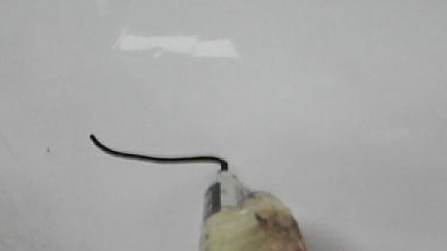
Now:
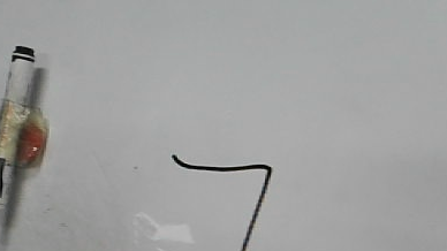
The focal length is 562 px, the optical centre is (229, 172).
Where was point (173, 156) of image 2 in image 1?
[91, 136]
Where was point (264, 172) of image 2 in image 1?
[216, 167]
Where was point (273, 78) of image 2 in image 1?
[209, 11]
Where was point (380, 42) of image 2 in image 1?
out of view
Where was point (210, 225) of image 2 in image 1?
[157, 234]
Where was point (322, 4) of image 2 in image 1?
out of view
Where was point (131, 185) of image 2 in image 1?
[50, 173]
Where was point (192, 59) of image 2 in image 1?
out of view
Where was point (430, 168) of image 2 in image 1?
out of view
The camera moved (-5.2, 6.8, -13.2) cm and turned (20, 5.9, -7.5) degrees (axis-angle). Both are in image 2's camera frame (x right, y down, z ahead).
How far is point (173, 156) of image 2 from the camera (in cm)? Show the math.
Same point in image 1: (91, 136)
Lens distortion: small
Without the rotation = (91, 136) rotated by (-20, -5.9, 7.5) degrees = (14, 315)
Shift in x = 14 − 173 = -159 px
Pixels from centre = 14 − 229 = -215 px
Depth = (focal length × move right − pixels from centre × move ahead) ÷ shift = (562 × (-5.2) − (-215) × (-13.2)) ÷ (-159) = (-2922.4 − 2838) ÷ (-159) = -5760.4 ÷ (-159) = 36.2 cm
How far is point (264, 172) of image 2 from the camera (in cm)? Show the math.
Same point in image 1: (216, 167)
Lens distortion: small
Without the rotation = (216, 167) rotated by (-20, -5.9, 7.5) degrees = (142, 365)
Shift in y = 365 − 172 = 193 px
Pixels from centre = 365 − 172 = 193 px
Depth = (focal length × move down − pixels from centre × move ahead) ÷ shift = (562 × 6.8 − 193 × (-13.2)) ÷ 193 = (3821.6 − (-2547.6)) ÷ 193 = 6369.2 ÷ 193 = 33.0 cm
